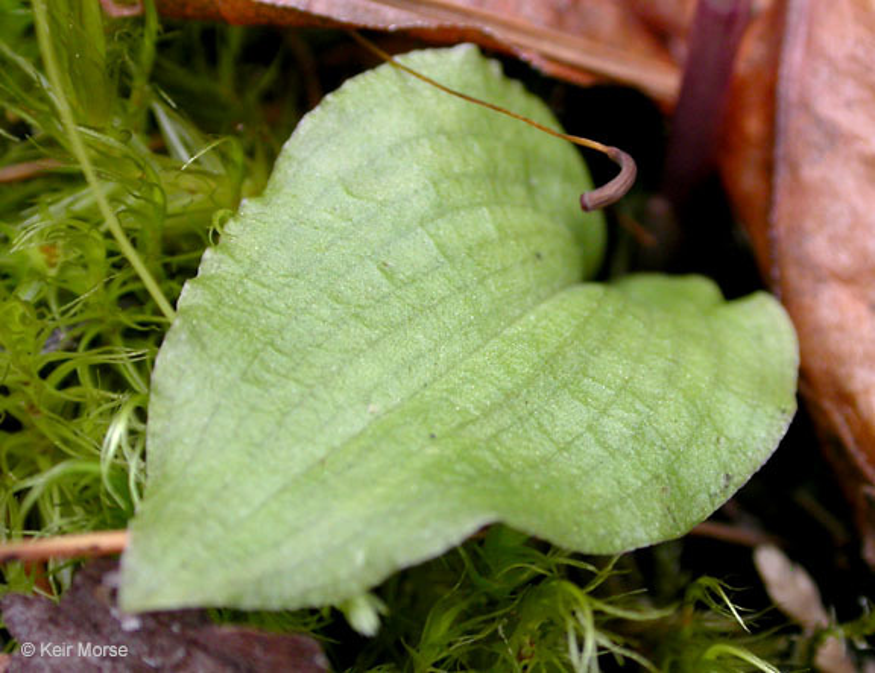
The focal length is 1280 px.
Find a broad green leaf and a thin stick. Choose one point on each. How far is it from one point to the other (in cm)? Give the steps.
Broad green leaf: pixel (432, 362), depth: about 7.3 cm
Thin stick: pixel (609, 152), depth: about 8.0 cm
Gap in the image plane: about 1.7 cm
Depth gap = 8.0 - 7.3 = 0.7 cm
Total distance = sqrt(gap in the image plane^2 + depth gap^2) = sqrt(1.7^2 + 0.7^2) = 1.8 cm
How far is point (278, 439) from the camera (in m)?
0.068
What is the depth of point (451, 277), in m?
0.077
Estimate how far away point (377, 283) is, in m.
0.075
